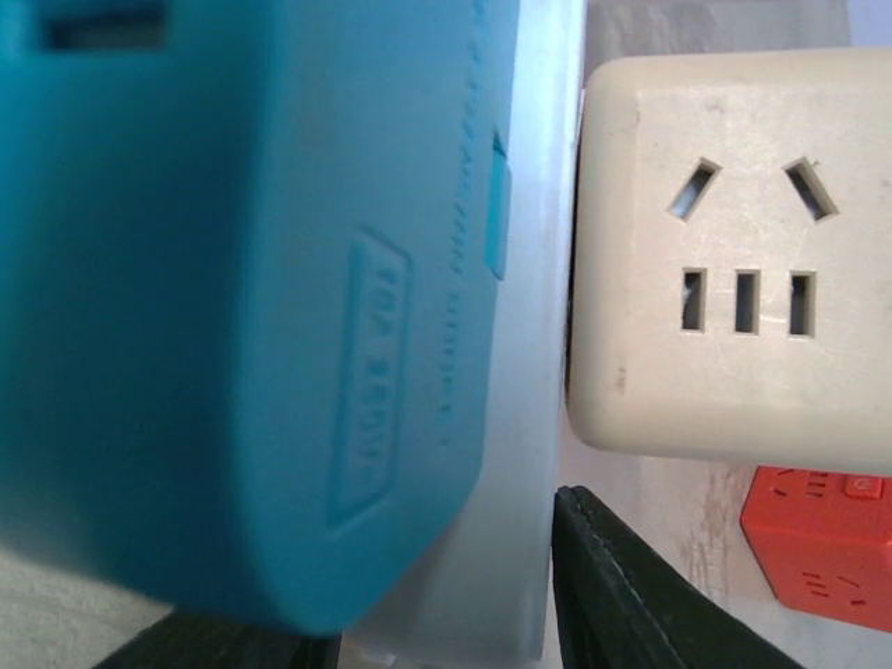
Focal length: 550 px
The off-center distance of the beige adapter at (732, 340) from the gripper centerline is 3.5 cm right.
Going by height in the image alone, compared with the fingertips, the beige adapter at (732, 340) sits higher.
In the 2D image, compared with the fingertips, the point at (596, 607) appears lower.
